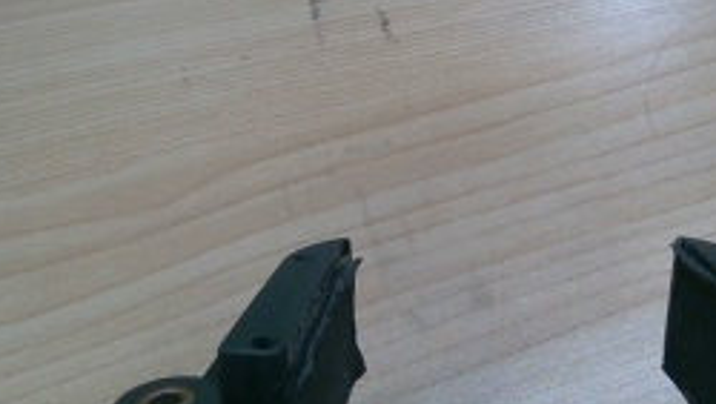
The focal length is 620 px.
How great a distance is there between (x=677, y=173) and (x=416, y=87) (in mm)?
78

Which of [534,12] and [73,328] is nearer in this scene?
[73,328]

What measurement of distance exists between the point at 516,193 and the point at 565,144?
0.85 inches

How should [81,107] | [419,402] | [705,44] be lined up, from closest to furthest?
[419,402] < [705,44] < [81,107]

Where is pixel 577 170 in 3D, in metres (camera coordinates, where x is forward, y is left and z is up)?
(0.161, -0.059, 0.009)

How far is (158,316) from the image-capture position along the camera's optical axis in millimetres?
156

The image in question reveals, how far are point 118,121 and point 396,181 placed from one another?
0.09 metres

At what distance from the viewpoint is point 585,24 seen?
192mm

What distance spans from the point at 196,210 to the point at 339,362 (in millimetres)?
94

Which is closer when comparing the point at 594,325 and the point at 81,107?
the point at 594,325

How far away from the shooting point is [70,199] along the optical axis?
0.18 metres

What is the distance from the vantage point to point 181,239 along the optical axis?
16.8 centimetres

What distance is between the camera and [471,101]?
180mm

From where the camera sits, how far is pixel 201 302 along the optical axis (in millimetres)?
156

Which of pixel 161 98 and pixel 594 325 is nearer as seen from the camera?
pixel 594 325

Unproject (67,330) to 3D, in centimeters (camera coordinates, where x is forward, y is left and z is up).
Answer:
(15.8, 6.9, -3.1)

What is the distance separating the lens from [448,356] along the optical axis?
0.14m

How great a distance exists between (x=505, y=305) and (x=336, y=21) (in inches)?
4.47

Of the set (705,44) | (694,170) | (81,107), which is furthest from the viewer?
(81,107)

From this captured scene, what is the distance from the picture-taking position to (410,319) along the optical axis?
0.14 m

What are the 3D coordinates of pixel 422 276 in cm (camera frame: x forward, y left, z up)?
(15.0, -1.6, -1.8)

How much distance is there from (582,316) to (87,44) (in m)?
0.18

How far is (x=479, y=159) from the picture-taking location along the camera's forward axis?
16.8 centimetres
